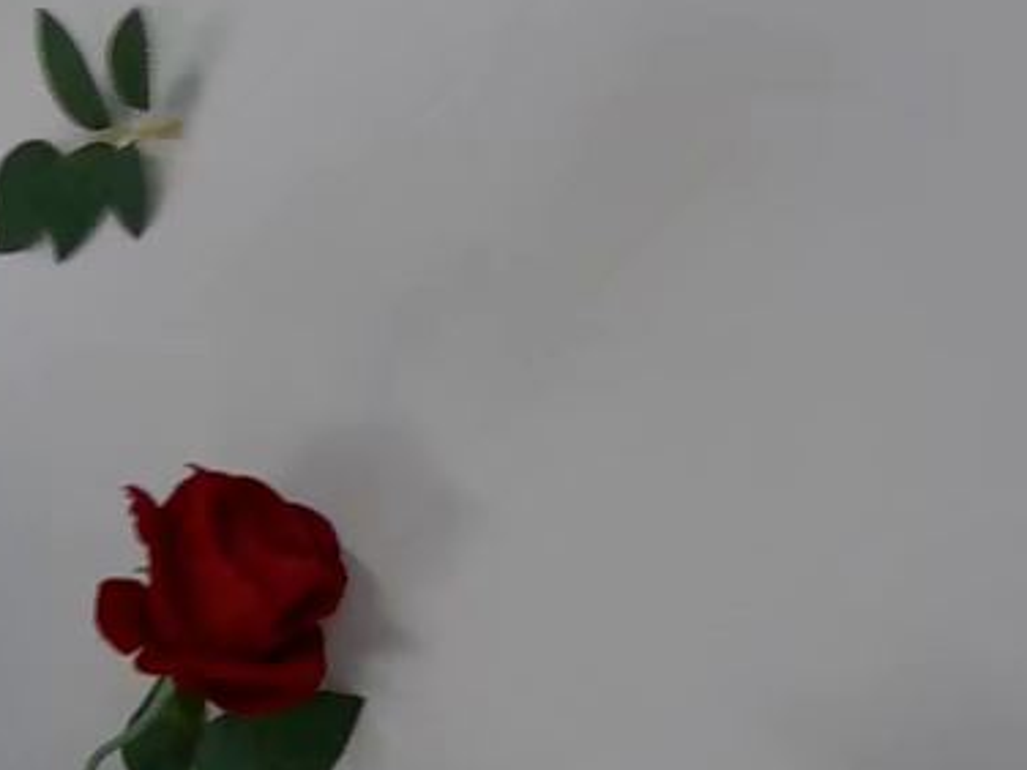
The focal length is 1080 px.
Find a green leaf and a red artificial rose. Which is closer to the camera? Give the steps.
Green leaf: pixel (271, 765), depth ≈ 38.7 cm
Red artificial rose: pixel (238, 593), depth ≈ 34.1 cm
Depths: 34.1 < 38.7
Closer: red artificial rose
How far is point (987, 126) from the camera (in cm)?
30.6
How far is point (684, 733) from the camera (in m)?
0.319
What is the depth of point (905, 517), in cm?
29.8
